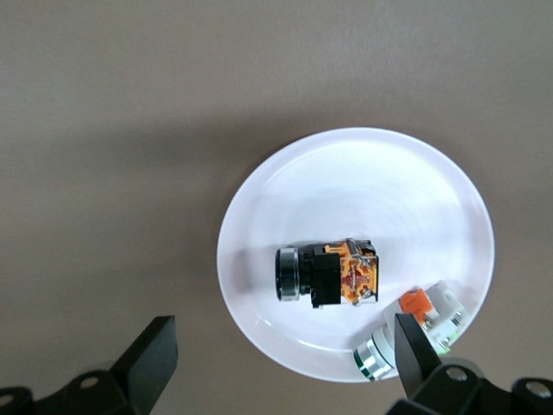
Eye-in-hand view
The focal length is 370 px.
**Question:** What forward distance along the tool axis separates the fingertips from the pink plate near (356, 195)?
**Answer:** Approx. 3.8 inches

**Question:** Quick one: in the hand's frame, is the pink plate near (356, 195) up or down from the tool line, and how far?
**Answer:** 1.7 inches up

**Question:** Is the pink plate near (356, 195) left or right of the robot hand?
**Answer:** Right

